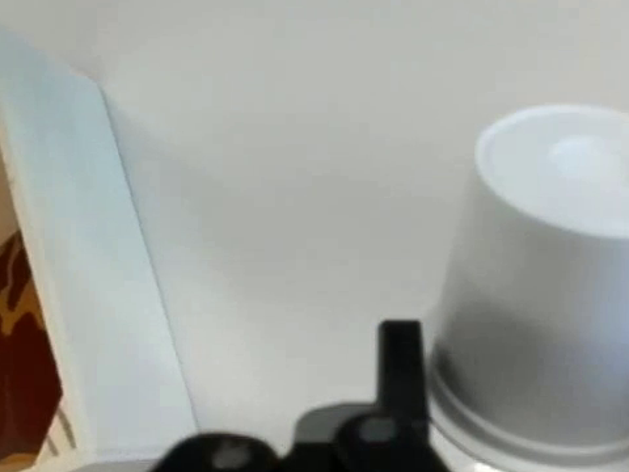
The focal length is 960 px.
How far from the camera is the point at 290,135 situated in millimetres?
310

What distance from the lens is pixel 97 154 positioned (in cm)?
31.3

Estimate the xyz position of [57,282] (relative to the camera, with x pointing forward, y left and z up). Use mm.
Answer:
(257, 67, -12)

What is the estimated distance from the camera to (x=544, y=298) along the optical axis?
138 millimetres

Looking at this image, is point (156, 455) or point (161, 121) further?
point (161, 121)

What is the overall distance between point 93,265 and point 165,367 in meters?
0.040

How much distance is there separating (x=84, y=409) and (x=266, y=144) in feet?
0.356

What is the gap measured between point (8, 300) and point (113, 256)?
1.87 inches

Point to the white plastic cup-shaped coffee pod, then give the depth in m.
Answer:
(579, 298), 0.136 m

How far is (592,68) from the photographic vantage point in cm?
28.2

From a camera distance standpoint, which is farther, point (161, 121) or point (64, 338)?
point (161, 121)

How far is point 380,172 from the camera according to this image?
0.976ft

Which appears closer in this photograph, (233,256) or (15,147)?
(15,147)

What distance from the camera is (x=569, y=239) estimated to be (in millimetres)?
133

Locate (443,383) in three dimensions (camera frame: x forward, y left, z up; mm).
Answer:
(158, -22, -25)

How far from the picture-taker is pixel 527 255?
13.7 centimetres

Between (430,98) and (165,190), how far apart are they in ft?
0.302

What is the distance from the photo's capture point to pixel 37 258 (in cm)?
25.8
